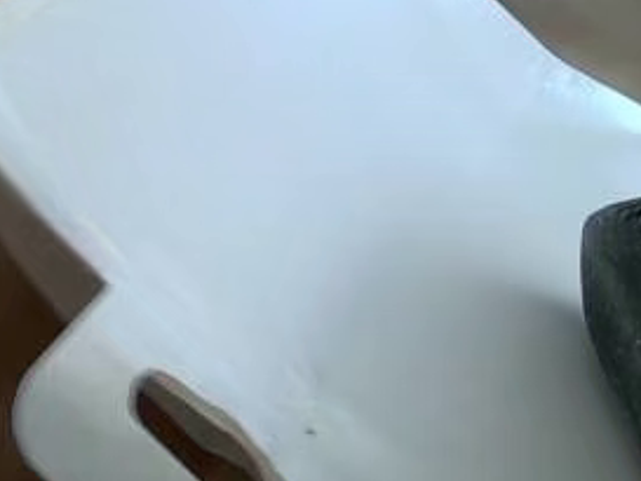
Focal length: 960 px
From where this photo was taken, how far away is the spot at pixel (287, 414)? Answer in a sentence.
The range from the camera to the spot at pixel (287, 414) is 0.097 meters.

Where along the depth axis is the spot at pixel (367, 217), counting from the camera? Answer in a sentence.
From the look of it, the spot at pixel (367, 217) is 0.115 meters from the camera.

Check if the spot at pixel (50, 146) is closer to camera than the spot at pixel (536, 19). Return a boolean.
true

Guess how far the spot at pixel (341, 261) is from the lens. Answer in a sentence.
In camera coordinates, the spot at pixel (341, 261) has a depth of 0.110 meters.

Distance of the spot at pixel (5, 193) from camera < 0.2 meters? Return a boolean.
true

